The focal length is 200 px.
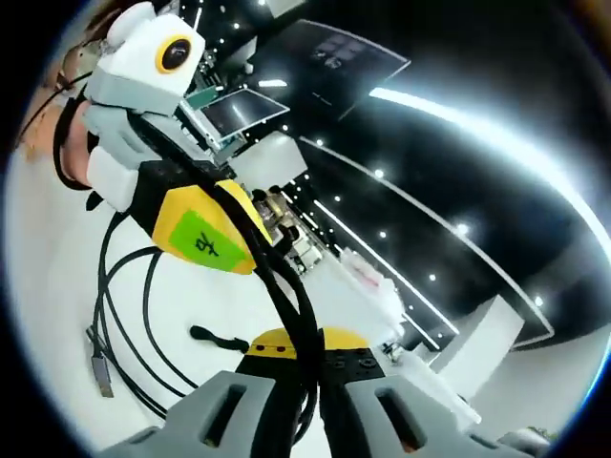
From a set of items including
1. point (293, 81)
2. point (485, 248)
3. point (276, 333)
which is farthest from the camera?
point (485, 248)

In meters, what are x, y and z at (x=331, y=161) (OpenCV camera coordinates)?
(0.360, -1.561, 4.453)

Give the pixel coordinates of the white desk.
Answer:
[57,286]

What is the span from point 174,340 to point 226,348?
0.101 meters

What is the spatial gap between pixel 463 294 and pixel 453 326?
4.028 feet

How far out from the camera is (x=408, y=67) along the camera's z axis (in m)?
1.403

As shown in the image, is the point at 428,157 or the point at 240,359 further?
the point at 428,157

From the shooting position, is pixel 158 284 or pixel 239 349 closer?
pixel 158 284

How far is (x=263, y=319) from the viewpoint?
1.536 ft

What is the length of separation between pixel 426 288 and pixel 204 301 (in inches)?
190.51

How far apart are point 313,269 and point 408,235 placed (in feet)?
11.322

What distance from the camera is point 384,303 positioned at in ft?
2.015

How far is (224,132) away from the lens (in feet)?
1.622

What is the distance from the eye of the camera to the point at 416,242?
11.689 ft

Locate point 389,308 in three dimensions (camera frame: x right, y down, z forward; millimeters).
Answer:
(250, 272, 624)

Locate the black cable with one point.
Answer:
[304,326]

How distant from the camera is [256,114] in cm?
53.7

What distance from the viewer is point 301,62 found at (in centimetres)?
56.2

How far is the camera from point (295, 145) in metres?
4.858
